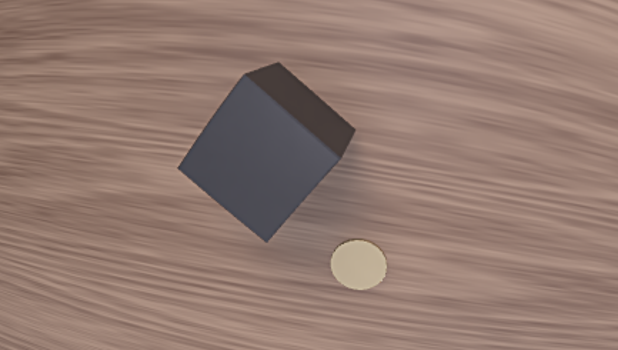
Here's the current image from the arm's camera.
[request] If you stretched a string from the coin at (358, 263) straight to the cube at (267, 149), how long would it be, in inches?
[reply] That's roughly 2.7 inches.
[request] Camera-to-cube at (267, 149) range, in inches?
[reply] About 5.2 inches.
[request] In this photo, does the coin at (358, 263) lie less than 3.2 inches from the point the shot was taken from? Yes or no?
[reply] No.
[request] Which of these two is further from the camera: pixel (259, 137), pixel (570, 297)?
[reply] My answer is pixel (570, 297).
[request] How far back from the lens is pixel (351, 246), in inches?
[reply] 6.9 inches.
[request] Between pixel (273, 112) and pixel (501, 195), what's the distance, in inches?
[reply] Just about 3.5 inches.
